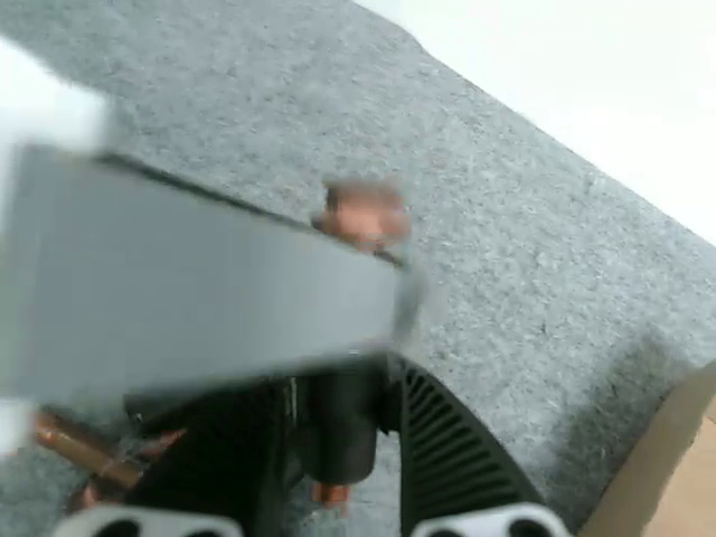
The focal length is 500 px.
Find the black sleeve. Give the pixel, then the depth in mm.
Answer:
[333,449], 116 mm

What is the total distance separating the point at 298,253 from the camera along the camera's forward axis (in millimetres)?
71

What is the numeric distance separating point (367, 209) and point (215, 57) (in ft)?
1.03

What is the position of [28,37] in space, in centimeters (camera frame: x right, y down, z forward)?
(-21.0, -14.3, 30.8)

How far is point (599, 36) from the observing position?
0.39 meters

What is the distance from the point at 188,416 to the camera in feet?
0.60

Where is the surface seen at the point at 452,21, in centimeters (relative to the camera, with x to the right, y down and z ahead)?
(7.3, -22.1, 45.2)

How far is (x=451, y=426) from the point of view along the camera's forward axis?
98 mm

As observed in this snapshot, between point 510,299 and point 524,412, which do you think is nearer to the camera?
point 524,412

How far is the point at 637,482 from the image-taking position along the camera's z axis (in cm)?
19.7

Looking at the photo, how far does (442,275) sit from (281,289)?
0.22 metres

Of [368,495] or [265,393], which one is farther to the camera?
[368,495]

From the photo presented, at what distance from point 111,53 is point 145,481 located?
0.33 metres

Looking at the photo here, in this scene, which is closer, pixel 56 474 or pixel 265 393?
pixel 265 393

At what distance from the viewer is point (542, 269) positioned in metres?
0.31

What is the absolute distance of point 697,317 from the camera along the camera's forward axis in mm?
325

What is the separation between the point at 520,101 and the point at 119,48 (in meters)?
0.32

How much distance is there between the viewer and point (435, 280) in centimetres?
27.4
